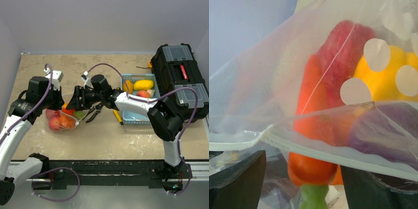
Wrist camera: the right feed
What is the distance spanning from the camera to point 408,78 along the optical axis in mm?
196

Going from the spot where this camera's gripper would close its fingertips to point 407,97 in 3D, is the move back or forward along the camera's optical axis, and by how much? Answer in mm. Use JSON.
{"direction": "forward", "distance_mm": 46}

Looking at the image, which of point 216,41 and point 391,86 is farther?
point 216,41

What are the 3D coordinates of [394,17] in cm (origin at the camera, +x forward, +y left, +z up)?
(24.6, -10.4, 11.0)

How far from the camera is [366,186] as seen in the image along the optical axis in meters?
0.081

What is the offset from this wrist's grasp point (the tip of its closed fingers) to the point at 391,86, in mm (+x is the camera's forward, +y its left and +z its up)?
(43, -86, 56)

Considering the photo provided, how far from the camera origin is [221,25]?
0.435m

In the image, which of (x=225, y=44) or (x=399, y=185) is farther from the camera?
(x=225, y=44)

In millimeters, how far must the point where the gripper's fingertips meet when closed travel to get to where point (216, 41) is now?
432

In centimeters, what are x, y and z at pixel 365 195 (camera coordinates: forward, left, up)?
(8.3, -2.3, -4.0)

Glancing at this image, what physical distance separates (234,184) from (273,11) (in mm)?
477

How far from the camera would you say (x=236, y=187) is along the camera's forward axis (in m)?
0.076

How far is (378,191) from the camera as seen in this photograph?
0.069 meters

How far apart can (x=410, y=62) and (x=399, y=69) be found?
1.9 centimetres

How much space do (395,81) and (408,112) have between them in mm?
33

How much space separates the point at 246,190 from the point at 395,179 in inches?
2.69

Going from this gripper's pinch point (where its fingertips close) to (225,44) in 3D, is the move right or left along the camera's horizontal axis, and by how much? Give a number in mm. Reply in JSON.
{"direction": "left", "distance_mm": 215}

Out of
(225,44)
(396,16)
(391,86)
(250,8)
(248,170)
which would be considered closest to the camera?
(248,170)

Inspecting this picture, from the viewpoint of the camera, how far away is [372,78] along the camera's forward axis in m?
0.188

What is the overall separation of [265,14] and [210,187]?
0.478m

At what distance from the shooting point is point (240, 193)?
8.0 centimetres

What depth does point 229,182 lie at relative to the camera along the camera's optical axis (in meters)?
0.074

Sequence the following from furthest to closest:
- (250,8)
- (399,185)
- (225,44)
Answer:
(225,44) > (250,8) > (399,185)

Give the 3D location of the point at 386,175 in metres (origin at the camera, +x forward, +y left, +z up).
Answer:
(0.087, -0.034, -0.033)

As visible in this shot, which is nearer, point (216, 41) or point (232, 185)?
point (232, 185)

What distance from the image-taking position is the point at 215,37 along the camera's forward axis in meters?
0.448

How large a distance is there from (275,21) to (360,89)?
389mm
